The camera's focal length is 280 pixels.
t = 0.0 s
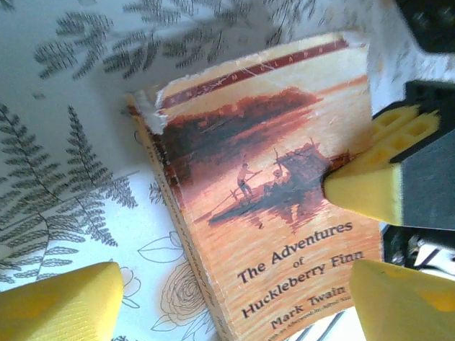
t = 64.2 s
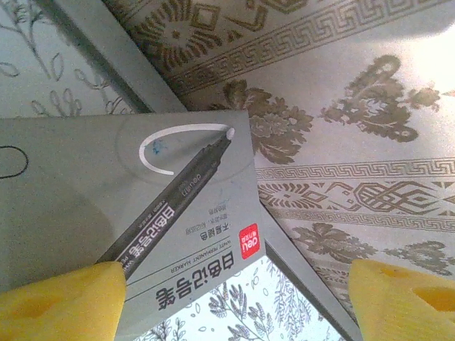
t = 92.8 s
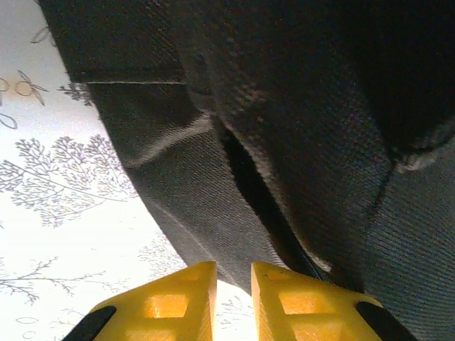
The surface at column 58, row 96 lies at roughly 14.2 centimetres from the camera.
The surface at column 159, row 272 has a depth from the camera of 20.8 centimetres.
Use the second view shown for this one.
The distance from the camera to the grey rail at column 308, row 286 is 26.7 centimetres.
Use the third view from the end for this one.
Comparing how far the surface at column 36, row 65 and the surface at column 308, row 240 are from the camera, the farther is the surface at column 308, row 240.
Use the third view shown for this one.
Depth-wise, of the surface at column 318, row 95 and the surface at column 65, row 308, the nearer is the surface at column 318, row 95.
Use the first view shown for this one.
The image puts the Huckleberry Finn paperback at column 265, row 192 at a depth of 14.1 centimetres.
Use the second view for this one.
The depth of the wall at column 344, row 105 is 13.7 centimetres.
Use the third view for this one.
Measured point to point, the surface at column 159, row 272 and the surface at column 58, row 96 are 13.6 centimetres apart.
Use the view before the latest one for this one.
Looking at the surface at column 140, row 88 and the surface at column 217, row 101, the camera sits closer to the surface at column 140, row 88.
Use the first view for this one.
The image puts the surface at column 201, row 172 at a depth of 12.3 centimetres.
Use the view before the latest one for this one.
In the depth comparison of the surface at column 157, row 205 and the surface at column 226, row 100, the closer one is the surface at column 157, row 205.
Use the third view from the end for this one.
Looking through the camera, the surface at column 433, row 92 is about 15.9 centimetres away.
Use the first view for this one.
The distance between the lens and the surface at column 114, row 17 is 11.0 centimetres.
